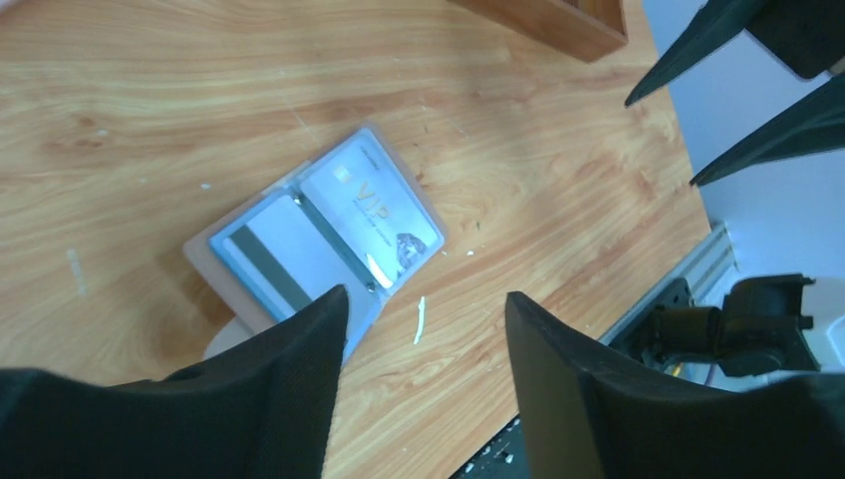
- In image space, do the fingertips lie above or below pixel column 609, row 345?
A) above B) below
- A)
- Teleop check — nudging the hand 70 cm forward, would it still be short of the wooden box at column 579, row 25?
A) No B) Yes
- A)
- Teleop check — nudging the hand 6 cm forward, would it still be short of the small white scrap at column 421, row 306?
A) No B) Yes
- B)
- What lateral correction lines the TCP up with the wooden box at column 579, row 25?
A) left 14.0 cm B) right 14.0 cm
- B)
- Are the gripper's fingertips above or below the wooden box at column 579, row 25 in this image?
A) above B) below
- B)
